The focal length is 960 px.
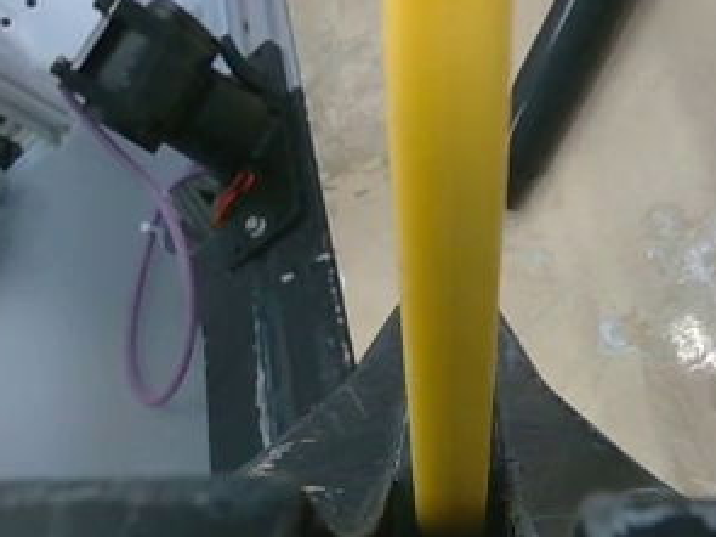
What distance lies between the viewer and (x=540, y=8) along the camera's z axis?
0.540m

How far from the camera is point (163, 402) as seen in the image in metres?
0.634

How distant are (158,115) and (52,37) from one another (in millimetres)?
77

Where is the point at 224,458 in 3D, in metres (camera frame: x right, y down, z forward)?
(-0.074, 0.107, 0.562)

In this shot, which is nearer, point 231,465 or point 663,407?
point 663,407

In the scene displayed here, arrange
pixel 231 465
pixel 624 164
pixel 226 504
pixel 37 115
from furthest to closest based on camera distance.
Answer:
pixel 37 115
pixel 231 465
pixel 624 164
pixel 226 504

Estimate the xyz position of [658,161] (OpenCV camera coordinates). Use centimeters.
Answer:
(14.1, -5.0, 43.4)

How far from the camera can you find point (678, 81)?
0.445 meters

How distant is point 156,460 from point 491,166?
0.580 metres

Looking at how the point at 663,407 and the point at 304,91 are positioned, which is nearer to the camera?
the point at 663,407

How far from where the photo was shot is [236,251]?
646 millimetres

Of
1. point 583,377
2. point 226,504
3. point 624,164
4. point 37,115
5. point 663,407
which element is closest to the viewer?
point 226,504

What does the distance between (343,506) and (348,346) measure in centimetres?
46.2

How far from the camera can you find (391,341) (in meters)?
0.123

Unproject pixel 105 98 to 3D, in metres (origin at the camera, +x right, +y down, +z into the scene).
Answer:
(-0.152, -0.104, 0.592)

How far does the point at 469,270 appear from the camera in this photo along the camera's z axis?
0.216ft

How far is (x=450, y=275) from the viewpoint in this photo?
0.066m

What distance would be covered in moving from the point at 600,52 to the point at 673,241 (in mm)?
127

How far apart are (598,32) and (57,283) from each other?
20.95 inches

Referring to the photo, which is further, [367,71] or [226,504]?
[367,71]

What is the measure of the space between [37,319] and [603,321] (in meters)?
0.547

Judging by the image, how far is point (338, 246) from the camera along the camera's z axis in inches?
22.99

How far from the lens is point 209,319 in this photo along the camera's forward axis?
0.639m
